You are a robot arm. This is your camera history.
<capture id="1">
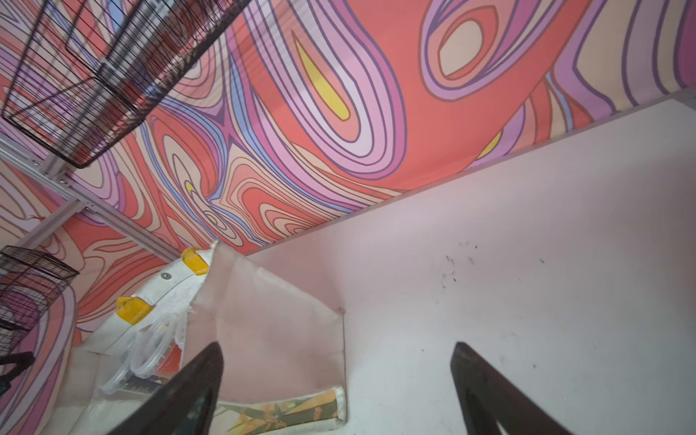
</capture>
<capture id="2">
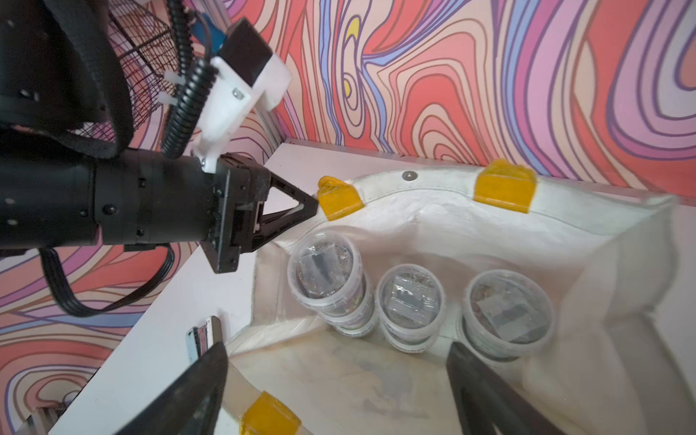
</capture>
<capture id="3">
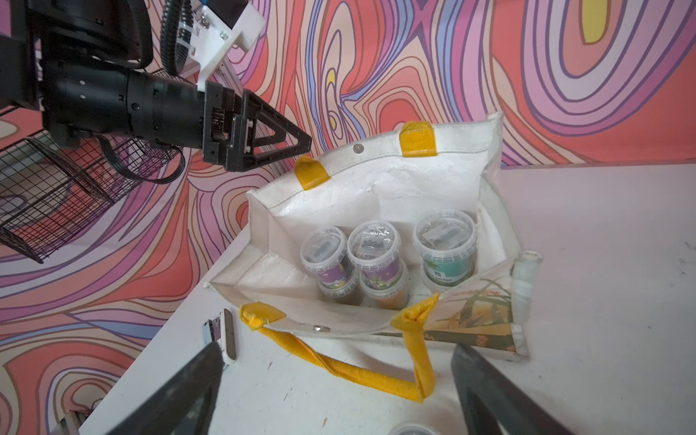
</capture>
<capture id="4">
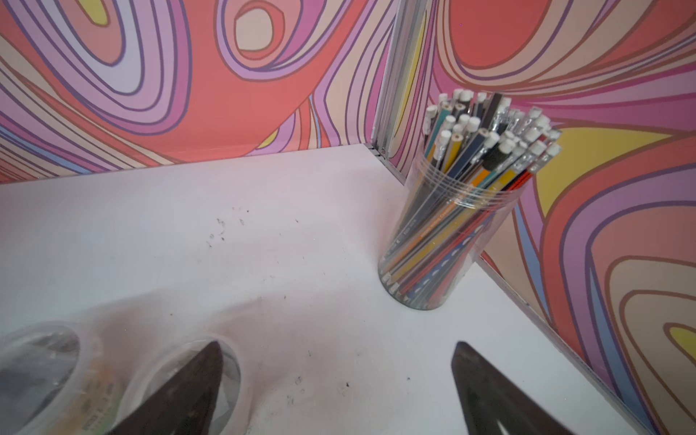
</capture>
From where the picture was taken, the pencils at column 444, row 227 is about 20 cm away.
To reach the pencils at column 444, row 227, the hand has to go right.
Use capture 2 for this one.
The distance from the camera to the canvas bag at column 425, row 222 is 27 cm.
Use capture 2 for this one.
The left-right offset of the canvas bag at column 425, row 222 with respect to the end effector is 10 cm to the right.
